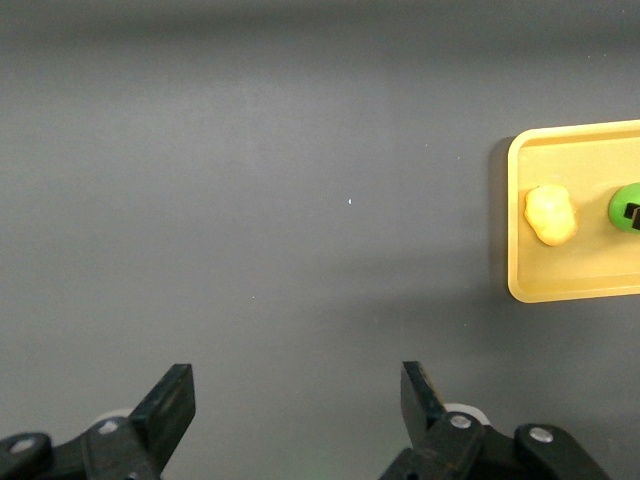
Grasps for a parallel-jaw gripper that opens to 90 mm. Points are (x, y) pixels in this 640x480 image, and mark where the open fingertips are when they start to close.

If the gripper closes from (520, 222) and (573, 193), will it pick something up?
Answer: Yes

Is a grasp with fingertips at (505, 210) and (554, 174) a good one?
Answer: No

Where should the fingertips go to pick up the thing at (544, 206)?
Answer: [[523, 229], [575, 196]]

